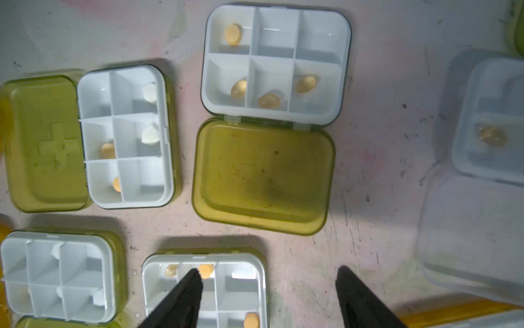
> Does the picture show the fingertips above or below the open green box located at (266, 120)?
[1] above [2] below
[2]
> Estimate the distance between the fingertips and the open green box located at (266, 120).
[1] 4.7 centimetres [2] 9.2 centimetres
[2]
